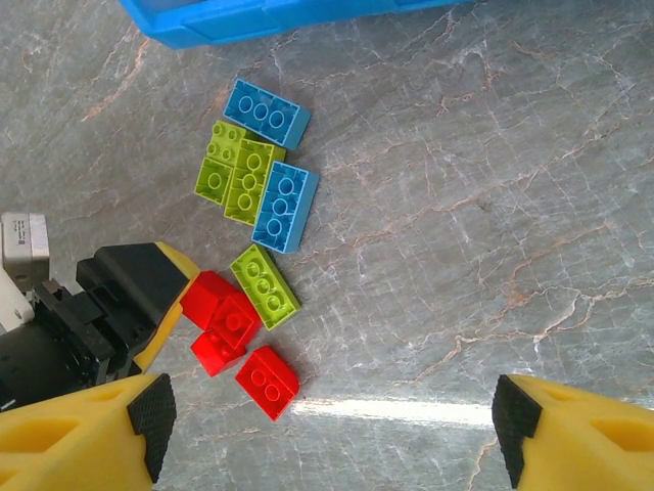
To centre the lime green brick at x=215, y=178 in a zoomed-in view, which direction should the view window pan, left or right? Left.
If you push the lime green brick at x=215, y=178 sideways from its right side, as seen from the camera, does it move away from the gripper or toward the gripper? Away from the gripper.
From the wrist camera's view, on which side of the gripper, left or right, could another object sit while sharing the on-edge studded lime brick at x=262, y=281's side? Left.
